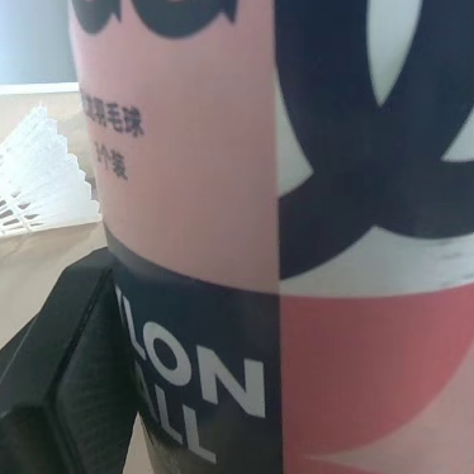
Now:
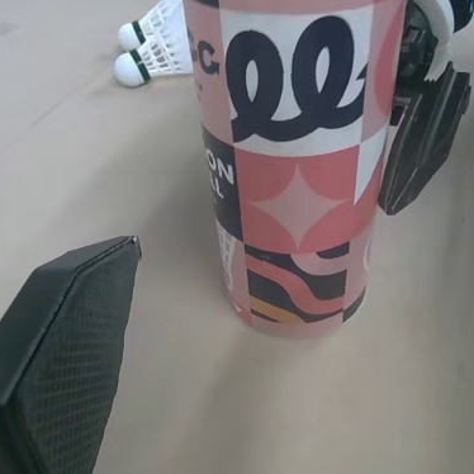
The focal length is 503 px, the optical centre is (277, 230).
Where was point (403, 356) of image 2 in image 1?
out of view
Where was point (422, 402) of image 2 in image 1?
out of view
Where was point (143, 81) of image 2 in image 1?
out of view
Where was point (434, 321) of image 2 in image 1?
out of view
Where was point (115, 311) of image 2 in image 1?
on the gripper
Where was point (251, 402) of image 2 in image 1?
out of view
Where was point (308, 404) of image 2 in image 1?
out of view
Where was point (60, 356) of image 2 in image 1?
on the gripper
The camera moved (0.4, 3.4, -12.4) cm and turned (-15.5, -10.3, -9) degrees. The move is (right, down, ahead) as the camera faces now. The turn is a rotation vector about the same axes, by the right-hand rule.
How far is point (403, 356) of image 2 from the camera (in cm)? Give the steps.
Same point in image 1: out of view, so can't triangulate
Depth by eye ≈ 20.2 cm
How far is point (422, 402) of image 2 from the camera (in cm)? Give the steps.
Same point in image 1: out of view, so can't triangulate
Depth by eye ≈ 18.6 cm
